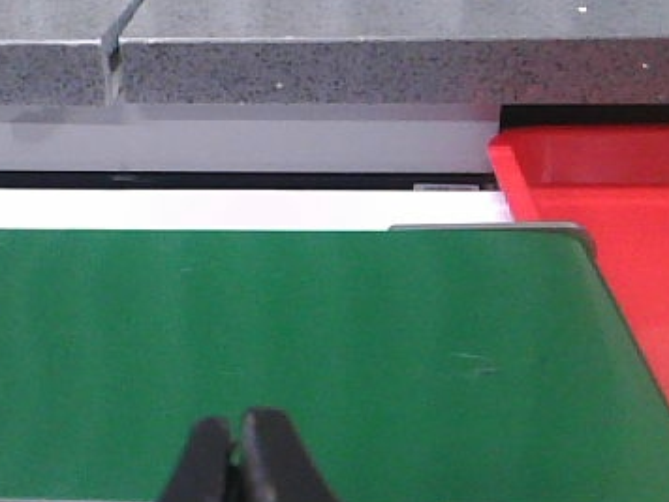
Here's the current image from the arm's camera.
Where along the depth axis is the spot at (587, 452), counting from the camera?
About 268 millimetres.
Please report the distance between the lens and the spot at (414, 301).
It's about 331 millimetres away.
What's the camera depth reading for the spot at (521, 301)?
Maybe 332 millimetres.
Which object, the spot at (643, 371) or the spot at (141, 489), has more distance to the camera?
That's the spot at (643, 371).
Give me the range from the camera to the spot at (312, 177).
Approximately 566 millimetres.
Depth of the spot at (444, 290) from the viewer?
I'd say 337 millimetres.
